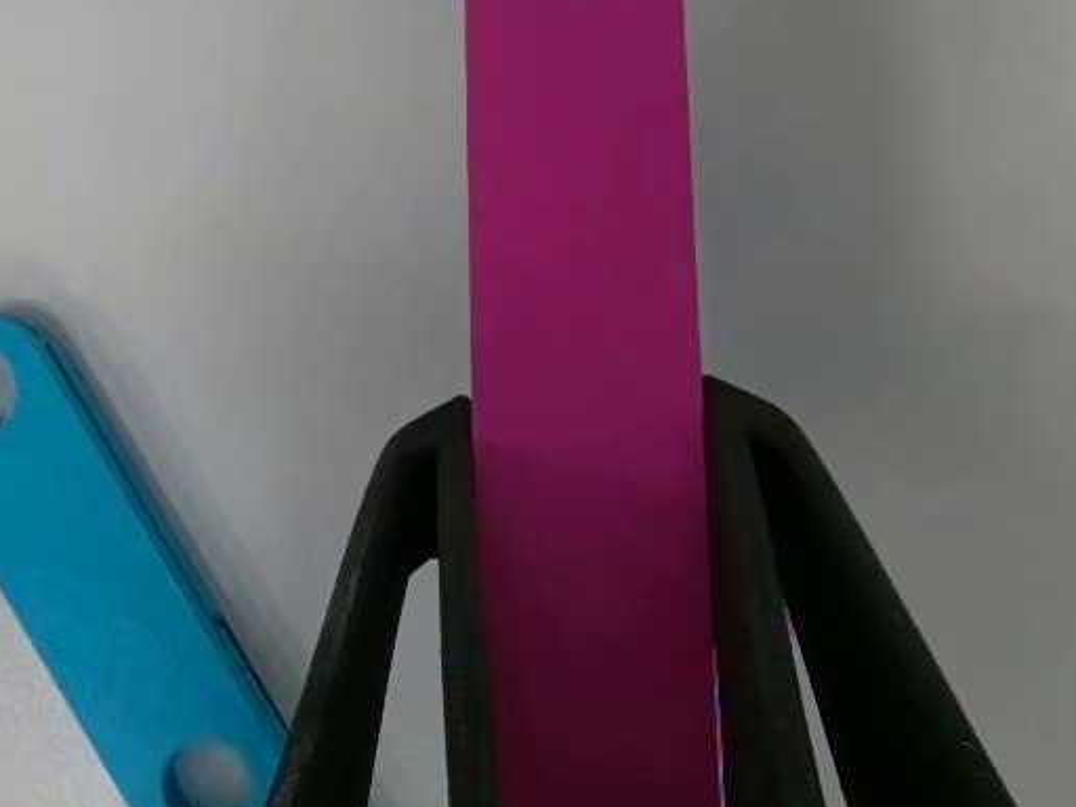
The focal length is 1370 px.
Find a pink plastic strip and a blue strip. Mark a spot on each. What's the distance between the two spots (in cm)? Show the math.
Pink plastic strip: pixel (585, 305), depth ≈ 12.6 cm
Blue strip: pixel (34, 473), depth ≈ 15.0 cm
Gap across the image ≈ 6.0 cm
Depth gap = 15.0 - 12.6 = 2.4 cm
Distance = √(gap across the image² + depth gap²) = √(6.0² + 2.4²) = 6.5 cm
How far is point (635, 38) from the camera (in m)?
0.128
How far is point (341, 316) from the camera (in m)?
0.153
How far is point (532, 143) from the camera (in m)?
0.128
